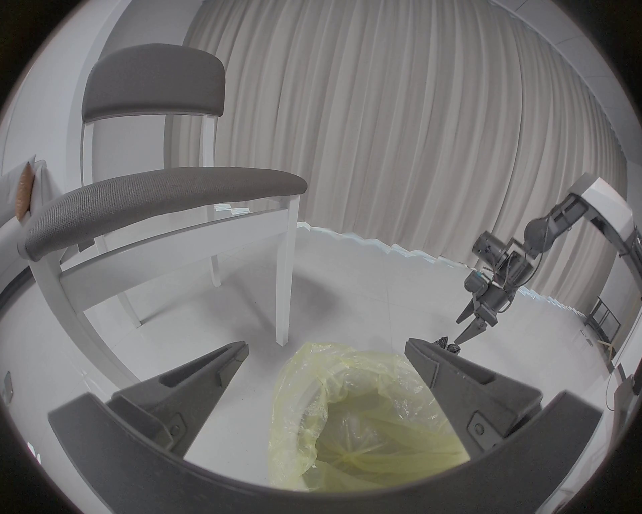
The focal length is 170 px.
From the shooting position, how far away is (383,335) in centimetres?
56.0

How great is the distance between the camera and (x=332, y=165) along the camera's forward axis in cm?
119.2

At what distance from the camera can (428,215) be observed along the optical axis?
3.741ft

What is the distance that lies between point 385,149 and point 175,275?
1.424 metres

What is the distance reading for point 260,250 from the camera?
3.109ft

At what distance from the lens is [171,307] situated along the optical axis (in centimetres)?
47.5

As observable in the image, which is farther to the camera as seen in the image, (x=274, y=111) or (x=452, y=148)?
(x=274, y=111)

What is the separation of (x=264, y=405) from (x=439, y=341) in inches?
18.09

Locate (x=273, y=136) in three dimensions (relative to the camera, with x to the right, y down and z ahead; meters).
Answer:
(-0.406, -1.002, 1.223)

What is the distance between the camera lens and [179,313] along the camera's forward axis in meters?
0.468

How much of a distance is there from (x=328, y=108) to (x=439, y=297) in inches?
56.95

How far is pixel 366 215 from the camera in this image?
127.6cm

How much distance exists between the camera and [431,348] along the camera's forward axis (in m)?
0.070

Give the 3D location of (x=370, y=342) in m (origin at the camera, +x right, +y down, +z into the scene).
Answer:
(0.158, 0.280, 0.526)

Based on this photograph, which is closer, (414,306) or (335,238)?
(414,306)

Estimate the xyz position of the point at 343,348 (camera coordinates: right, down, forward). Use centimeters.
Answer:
(3.1, 13.1, 23.2)

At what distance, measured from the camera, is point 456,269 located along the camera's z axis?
1192 millimetres

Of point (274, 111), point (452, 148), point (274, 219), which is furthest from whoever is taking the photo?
point (274, 111)

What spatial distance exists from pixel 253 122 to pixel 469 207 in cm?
185.9

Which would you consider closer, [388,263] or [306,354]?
[306,354]

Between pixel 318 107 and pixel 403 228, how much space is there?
1122mm

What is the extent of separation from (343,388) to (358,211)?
4.066 ft

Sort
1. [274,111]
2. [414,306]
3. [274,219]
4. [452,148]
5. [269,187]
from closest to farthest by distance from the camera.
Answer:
[269,187]
[274,219]
[414,306]
[452,148]
[274,111]
